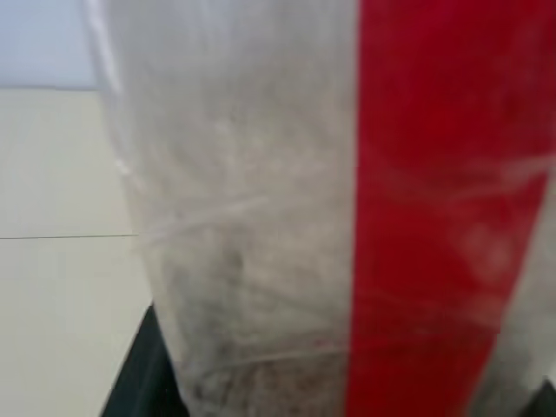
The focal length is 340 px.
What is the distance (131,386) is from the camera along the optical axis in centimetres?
5.9

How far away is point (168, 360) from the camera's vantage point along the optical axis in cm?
6.5

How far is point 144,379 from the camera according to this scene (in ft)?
0.20

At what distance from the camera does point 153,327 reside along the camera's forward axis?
0.07m
